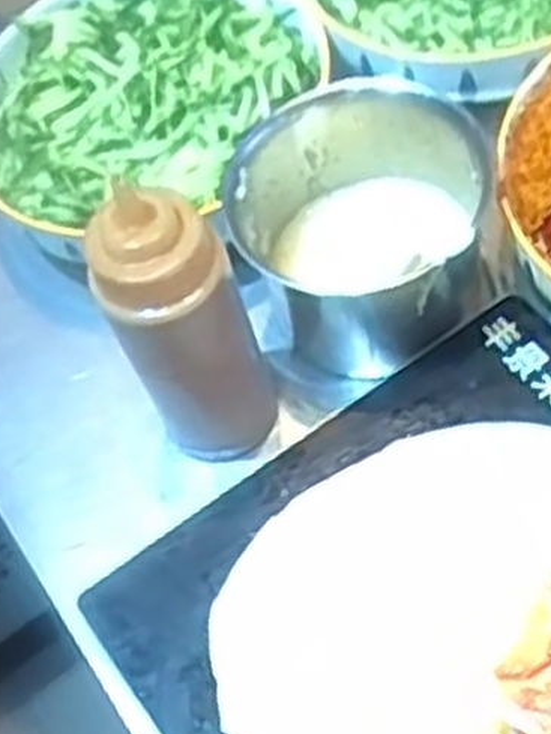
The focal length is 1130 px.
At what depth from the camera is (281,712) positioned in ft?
1.747

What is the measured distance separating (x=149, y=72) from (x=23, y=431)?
23.4 cm

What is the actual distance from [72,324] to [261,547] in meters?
0.231

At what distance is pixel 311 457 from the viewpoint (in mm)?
609

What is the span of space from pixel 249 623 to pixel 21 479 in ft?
0.608

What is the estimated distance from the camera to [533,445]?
1.946 ft

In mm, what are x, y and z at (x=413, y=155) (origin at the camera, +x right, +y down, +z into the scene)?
(81, -121, 689)

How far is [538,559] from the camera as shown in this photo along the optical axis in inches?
21.76

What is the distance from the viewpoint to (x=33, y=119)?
0.754 m

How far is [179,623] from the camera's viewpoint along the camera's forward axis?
0.572m

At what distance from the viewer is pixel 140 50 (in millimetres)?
761

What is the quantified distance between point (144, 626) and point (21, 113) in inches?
13.91

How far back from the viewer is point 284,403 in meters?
0.670

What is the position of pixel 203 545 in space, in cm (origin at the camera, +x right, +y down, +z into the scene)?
(-3.8, 9.5, 59.5)

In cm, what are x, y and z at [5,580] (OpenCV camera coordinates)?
(-29.3, 23.1, 121.6)

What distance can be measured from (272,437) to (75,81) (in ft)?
0.915

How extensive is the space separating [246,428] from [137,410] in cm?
7.8

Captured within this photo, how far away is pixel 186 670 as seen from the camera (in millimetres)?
553
